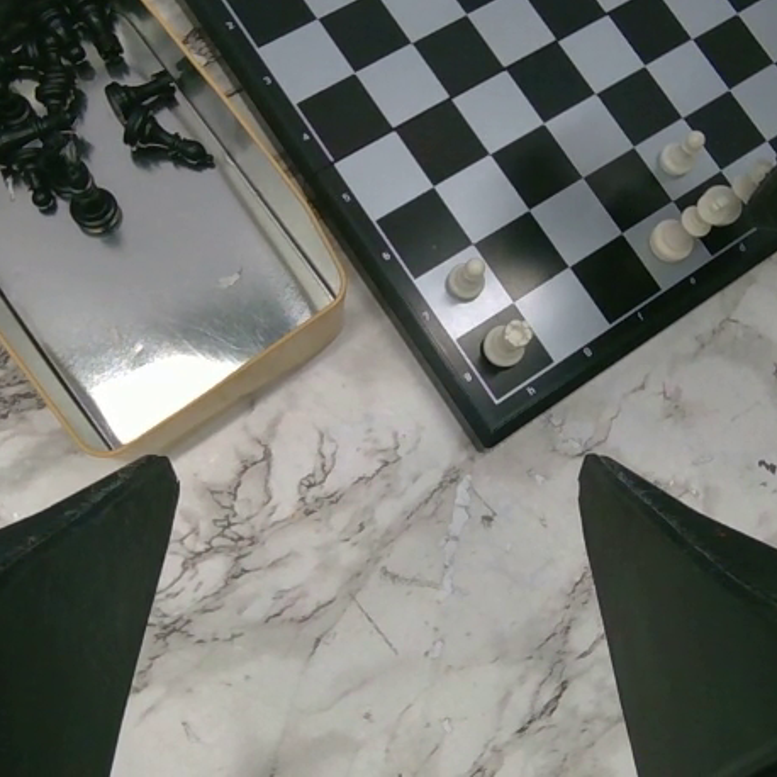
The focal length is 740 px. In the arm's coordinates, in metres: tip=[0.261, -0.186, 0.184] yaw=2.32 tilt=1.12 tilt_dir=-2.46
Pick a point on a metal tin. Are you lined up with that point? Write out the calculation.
Metal tin: pixel (156, 318)
Going straight down, the gripper lands at: (337, 518)
Offset right in the image: about -0.079 m
Offset up in the image: about 0.084 m
Image right, in the arm's axes = (cos(yaw), sin(yaw)) = (cos(2.32), sin(2.32)) = (-0.681, 0.732)
Image up, in the arm's axes = (-sin(yaw), cos(yaw)) = (-0.732, -0.681)
Move = offset right * image right + offset up * image up = -0.079 * (-0.681, 0.732) + 0.084 * (-0.732, -0.681) = (-0.008, -0.115) m
Goal = tip + move = (0.261, -0.186) + (-0.008, -0.115) = (0.253, -0.301) m
Length of the move = sqrt((-0.008)^2 + (-0.115)^2) = 0.115 m
Lined up (within 0.02 m)? 0.115 >= 0.02, so no
